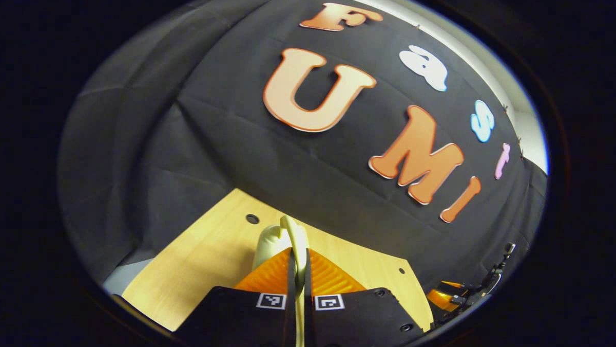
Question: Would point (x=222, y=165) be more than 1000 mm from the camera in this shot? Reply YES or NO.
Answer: NO

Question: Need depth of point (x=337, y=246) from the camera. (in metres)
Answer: 0.692 m

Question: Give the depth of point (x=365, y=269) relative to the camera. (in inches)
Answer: 23.6 in

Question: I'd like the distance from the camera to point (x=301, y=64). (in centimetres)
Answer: 44.3 cm

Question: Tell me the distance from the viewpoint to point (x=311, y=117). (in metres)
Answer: 0.518 m

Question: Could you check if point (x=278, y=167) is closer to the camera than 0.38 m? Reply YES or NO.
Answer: NO

